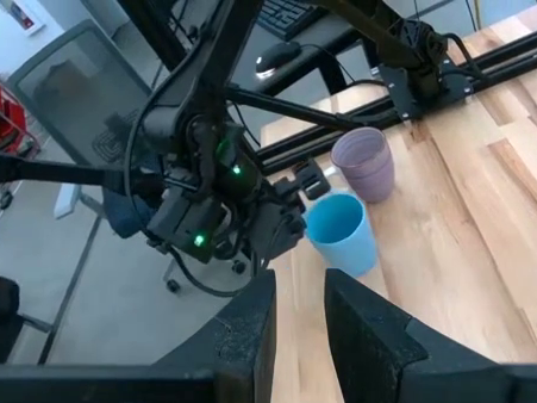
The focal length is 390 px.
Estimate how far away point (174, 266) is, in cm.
208.6
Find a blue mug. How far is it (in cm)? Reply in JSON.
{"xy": [354, 254], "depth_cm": 51.8}
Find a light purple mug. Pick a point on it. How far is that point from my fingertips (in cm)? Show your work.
Where the fingertips would meet: pixel (304, 283), depth ~ 10.9 cm
Light purple mug: pixel (361, 154), depth ~ 60.0 cm
Ahead = object depth - fingertip depth = 60.0 - 10.9 = 49.1 cm
Right of the fingertips ~ 13.6 cm
Down from the fingertips ~ -11.7 cm
Total distance = sqrt(ahead**2 + right**2 + down**2) = sqrt(49.1**2 + 13.6**2 + (-11.7)**2) = 52.3 cm
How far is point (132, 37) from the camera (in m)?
4.208
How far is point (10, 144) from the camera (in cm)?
415.2
